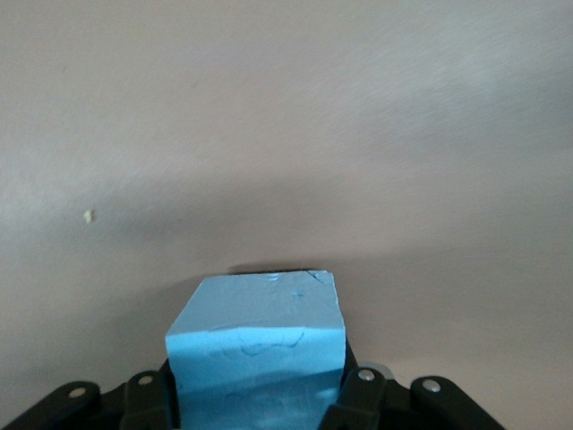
how far past the blue block seen at (258, 340) is the point at (280, 296), depth-wise
1. 2.3 centimeters 2. 1.3 centimeters

1.

which one closer to camera, the point at (15, 157) or the point at (304, 314)?
1. the point at (15, 157) 2. the point at (304, 314)

2.

is the camera less than 7.4 centimeters away from the point at (495, 30)
1. No 2. Yes

1.

what is distance of the point at (224, 121) to the camera
1. 28.7 centimeters 2. 16.6 centimeters

2.

Depth estimate for the point at (368, 87), please.
1. 10.4 centimeters 2. 16.2 centimeters

2.

